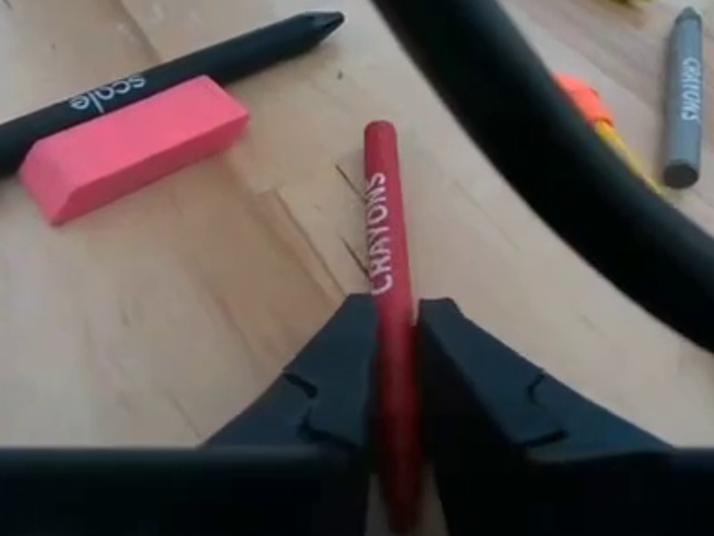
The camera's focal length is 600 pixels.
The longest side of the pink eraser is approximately 2 inches.
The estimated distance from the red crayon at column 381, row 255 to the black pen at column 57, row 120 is 3 inches.
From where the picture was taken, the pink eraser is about 5 inches away.
